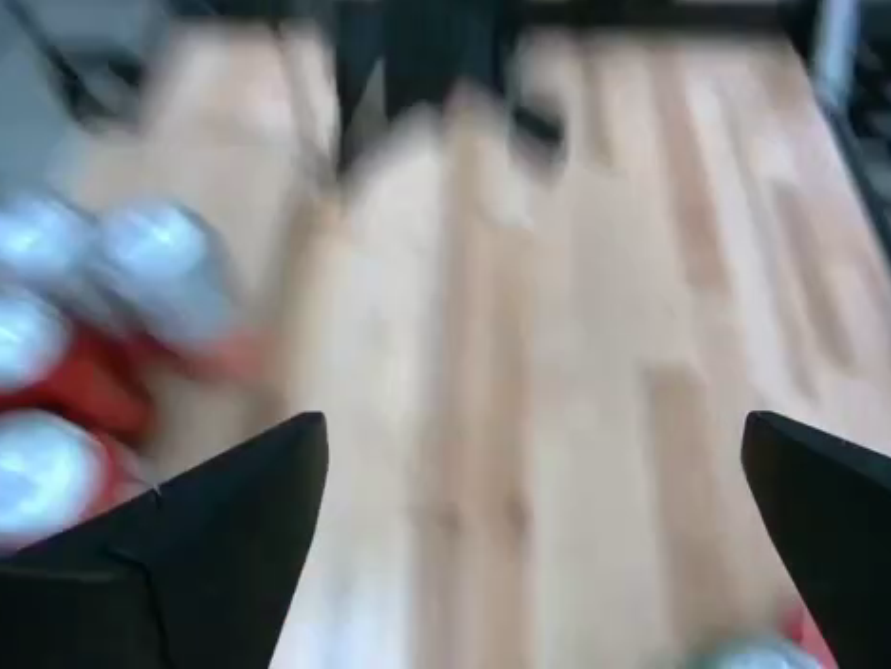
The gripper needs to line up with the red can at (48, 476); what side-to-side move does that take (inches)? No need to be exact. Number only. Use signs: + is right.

-7

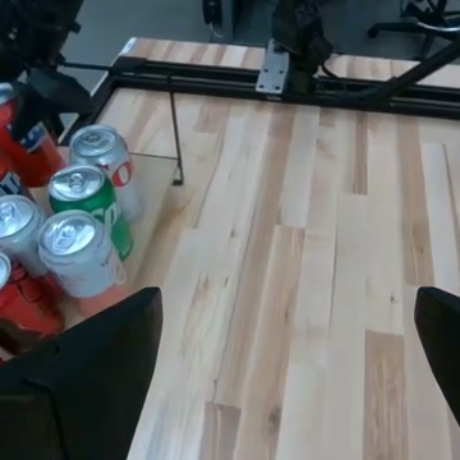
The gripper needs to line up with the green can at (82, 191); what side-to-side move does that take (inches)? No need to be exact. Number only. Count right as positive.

-7

